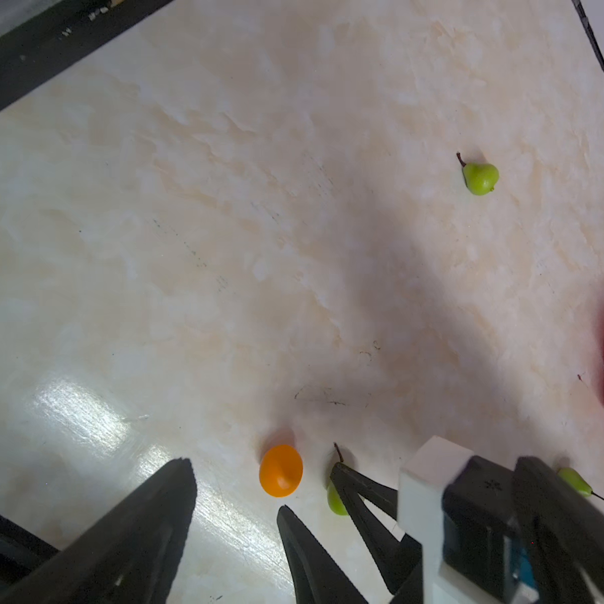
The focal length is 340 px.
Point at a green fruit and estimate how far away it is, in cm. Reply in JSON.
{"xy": [481, 174], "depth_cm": 33.0}
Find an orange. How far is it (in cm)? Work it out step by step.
Location: (280, 472)
Opposite edges: (259, 470), (302, 470)
Size in the image = 302 - 259 = 43 px
Physical size ~ 3.2 cm
Depth = focal length * physical size / size in the image = 340 * 3.2 / 43 = 25.3 cm
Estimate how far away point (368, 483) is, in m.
0.22
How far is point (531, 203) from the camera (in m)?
0.39
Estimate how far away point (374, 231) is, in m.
0.31
